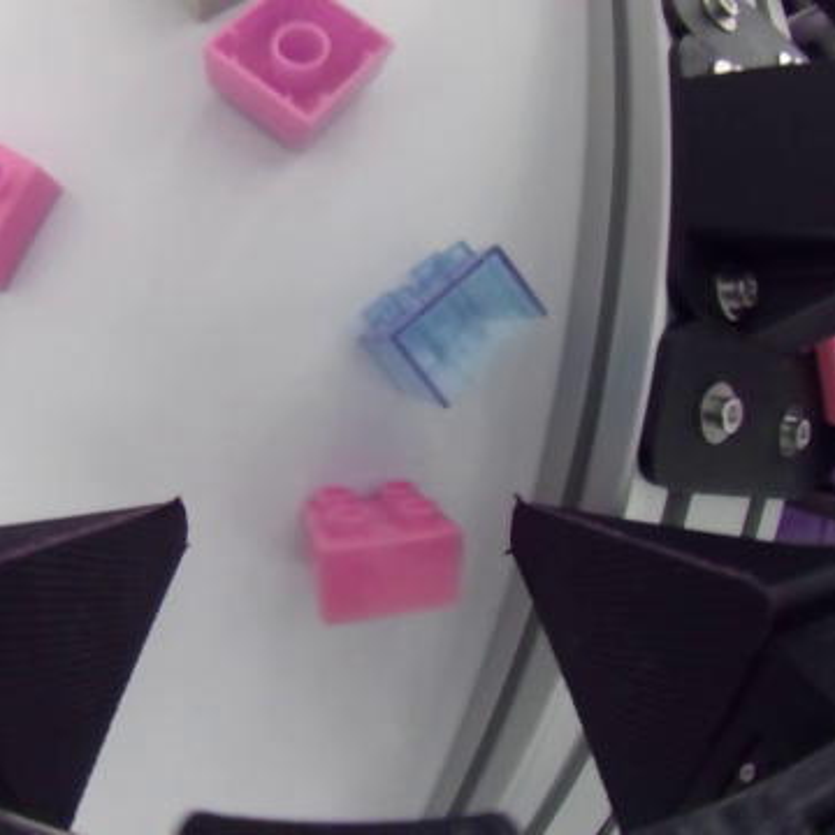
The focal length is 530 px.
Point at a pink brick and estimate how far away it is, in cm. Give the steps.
Pixel: (386, 553)
Opposite edges: (310, 558), (459, 535)
Size in the image = sqrt((459 - 310)^2 + (558 - 535)^2) = 151 px
Real size ≈ 3.1 cm
Distance = focal length * real size / size in the image = 530 * 3.1 / 151 = 10.9 cm
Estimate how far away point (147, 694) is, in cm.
12.8
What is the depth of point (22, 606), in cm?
5.1
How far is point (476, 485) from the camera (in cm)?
14.1
